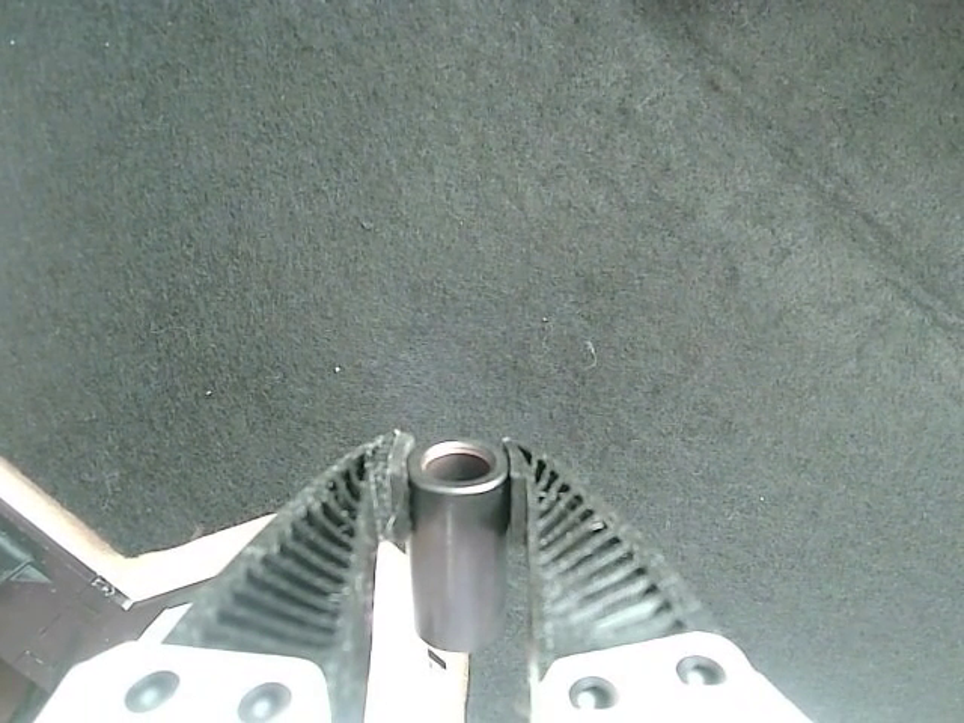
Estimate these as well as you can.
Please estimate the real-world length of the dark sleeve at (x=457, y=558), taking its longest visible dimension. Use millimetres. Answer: 41 mm
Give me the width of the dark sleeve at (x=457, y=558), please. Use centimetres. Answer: 1.8 cm
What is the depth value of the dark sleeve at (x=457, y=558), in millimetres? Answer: 123 mm
